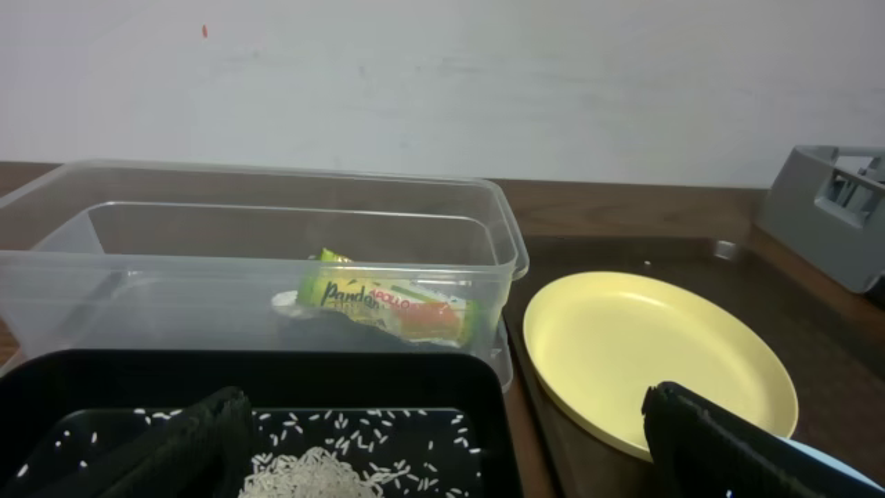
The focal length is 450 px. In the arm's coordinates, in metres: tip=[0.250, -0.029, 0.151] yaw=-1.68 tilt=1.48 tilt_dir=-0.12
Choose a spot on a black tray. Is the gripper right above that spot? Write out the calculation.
Black tray: pixel (78, 392)
Going straight down, the gripper lands: below the image
Offset right in the image ≈ -0.199 m
Offset up in the image ≈ 0.113 m
Image right, in the arm's axes = (cos(yaw), sin(yaw)) = (cos(-1.68), sin(-1.68)) = (-0.109, -0.994)
Image up, in the arm's axes = (-sin(yaw), cos(yaw)) = (0.994, -0.109)
Move = offset right * image right + offset up * image up = -0.199 * (-0.109, -0.994) + 0.113 * (0.994, -0.109) = (0.134, 0.185) m
Target = tip + move = (0.250, -0.029) + (0.134, 0.185) = (0.384, 0.156) m
Length of the move = sqrt(0.134^2 + 0.185^2) = 0.228 m
Lined up (within 0.02 m)? 0.228 >= 0.02, so no
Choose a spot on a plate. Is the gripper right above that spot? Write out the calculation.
Plate: pixel (625, 334)
Going straight down, the gripper lands: below the image
Offset right in the image ≈ 0.161 m
Offset up in the image ≈ 0.209 m
Image right, in the arm's axes = (cos(yaw), sin(yaw)) = (cos(-1.68), sin(-1.68)) = (-0.109, -0.994)
Image up, in the arm's axes = (-sin(yaw), cos(yaw)) = (0.994, -0.109)
Move = offset right * image right + offset up * image up = 0.161 * (-0.109, -0.994) + 0.209 * (0.994, -0.109) = (0.190, -0.183) m
Target = tip + move = (0.250, -0.029) + (0.190, -0.183) = (0.440, -0.212) m
Length of the move = sqrt(0.190^2 + (-0.183)^2) = 0.264 m
Lined up (within 0.02 m)? 0.264 >= 0.02, so no
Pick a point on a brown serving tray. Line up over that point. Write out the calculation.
Brown serving tray: pixel (834, 360)
Going straight down, the gripper lands: below the image
Offset right in the image ≈ 0.328 m
Offset up in the image ≈ 0.195 m
Image right, in the arm's axes = (cos(yaw), sin(yaw)) = (cos(-1.68), sin(-1.68)) = (-0.109, -0.994)
Image up, in the arm's axes = (-sin(yaw), cos(yaw)) = (0.994, -0.109)
Move = offset right * image right + offset up * image up = 0.328 * (-0.109, -0.994) + 0.195 * (0.994, -0.109) = (0.158, -0.347) m
Target = tip + move = (0.250, -0.029) + (0.158, -0.347) = (0.408, -0.376) m
Length of the move = sqrt(0.158^2 + (-0.347)^2) = 0.381 m
Lined up before moving (within 0.02 m)? 0.381 >= 0.02, so no
